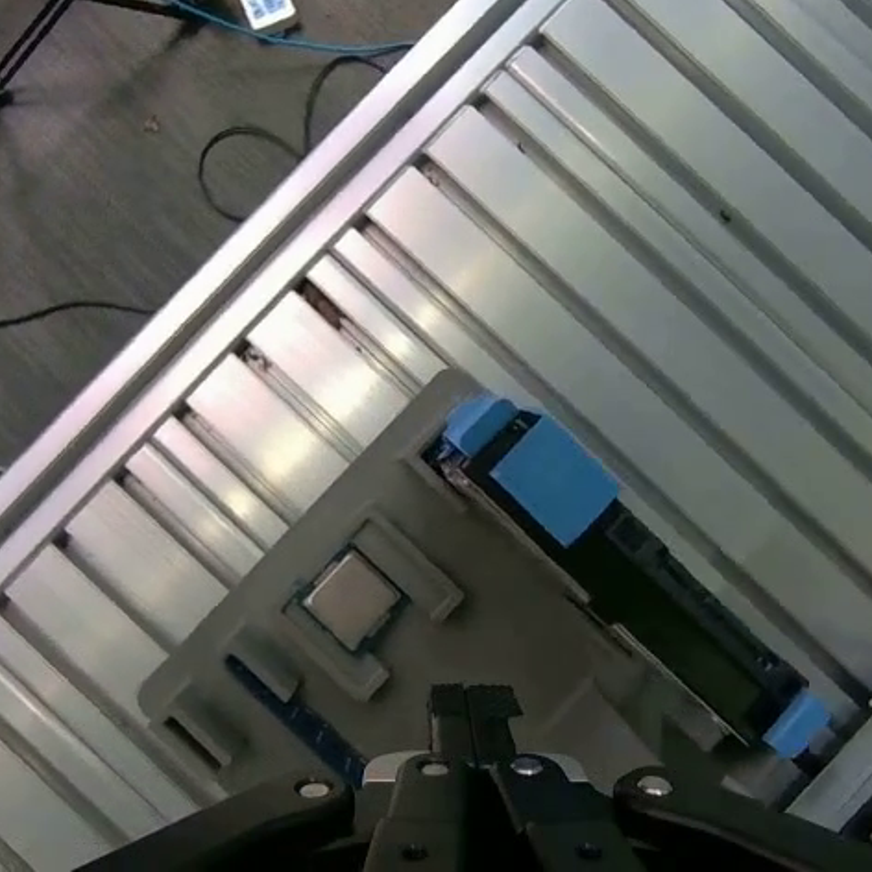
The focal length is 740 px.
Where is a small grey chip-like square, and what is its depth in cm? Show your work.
Position in the image: (353, 599)
Edge pixels: (324, 573), (379, 628)
Size in the image = √((379 − 324)² + (628 − 573)²) = 78 px
Physical size ≈ 3.3 cm
Distance = focal length × physical size / size in the image = 740 × 3.3 / 78 = 31.3 cm
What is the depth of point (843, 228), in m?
0.34
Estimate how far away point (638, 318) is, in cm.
34.1
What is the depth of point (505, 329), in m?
0.34
